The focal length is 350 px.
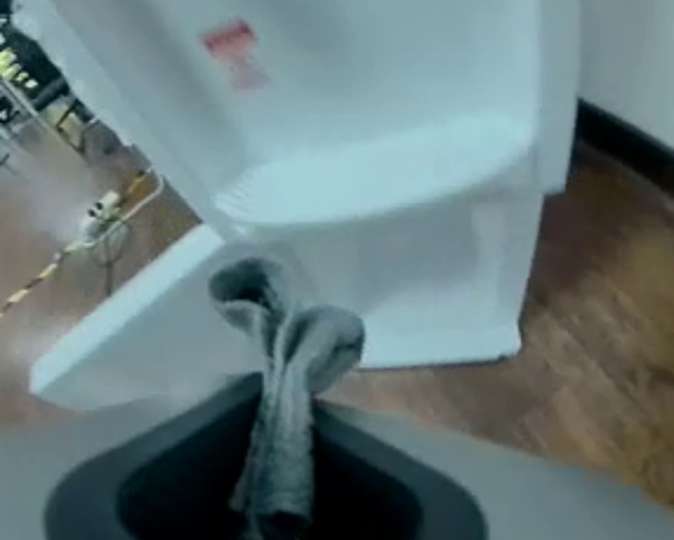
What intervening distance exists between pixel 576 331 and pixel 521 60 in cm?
52.7

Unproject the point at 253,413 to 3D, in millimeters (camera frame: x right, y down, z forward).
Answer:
(-23, 41, 98)

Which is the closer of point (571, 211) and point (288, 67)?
point (288, 67)

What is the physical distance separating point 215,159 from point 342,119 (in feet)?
0.33

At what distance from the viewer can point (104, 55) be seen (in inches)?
6.43

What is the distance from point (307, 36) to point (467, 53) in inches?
3.58

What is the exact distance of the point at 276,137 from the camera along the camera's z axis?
0.755ft

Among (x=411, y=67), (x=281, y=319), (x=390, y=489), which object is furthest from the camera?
(x=411, y=67)

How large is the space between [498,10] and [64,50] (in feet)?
0.83

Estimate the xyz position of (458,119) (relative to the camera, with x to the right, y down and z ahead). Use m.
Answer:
(0.079, -0.092, 0.208)

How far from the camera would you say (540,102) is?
7.17 inches

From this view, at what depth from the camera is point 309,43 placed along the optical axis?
174 millimetres

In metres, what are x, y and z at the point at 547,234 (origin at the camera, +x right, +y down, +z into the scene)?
(0.398, -0.055, 0.636)

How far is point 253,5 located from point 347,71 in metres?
0.07

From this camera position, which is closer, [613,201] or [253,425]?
[253,425]

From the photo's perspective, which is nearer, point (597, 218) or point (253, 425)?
point (253, 425)

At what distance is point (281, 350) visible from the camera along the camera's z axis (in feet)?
0.35

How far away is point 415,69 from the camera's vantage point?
185mm

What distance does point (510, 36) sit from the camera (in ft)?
0.51

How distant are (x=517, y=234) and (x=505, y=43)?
222 mm

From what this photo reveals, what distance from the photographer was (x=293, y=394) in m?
0.10

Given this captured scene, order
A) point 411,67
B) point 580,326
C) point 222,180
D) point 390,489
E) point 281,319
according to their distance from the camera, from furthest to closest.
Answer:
1. point 580,326
2. point 222,180
3. point 411,67
4. point 281,319
5. point 390,489

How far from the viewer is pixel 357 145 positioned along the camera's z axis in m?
0.23
